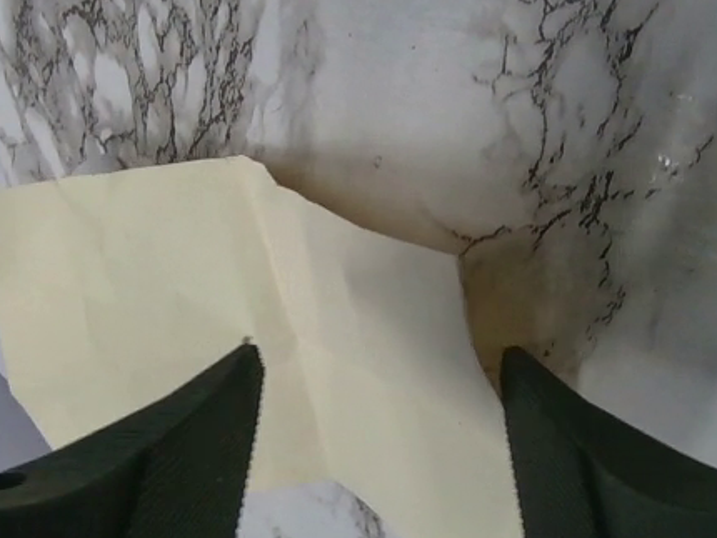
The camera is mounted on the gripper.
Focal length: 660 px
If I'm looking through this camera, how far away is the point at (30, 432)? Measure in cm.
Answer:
53.0 centimetres
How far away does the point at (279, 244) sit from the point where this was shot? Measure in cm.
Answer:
20.6 centimetres
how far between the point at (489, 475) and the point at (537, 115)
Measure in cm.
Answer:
10.6 centimetres
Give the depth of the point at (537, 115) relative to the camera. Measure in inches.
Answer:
5.5 inches
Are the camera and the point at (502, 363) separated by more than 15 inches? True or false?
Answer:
false
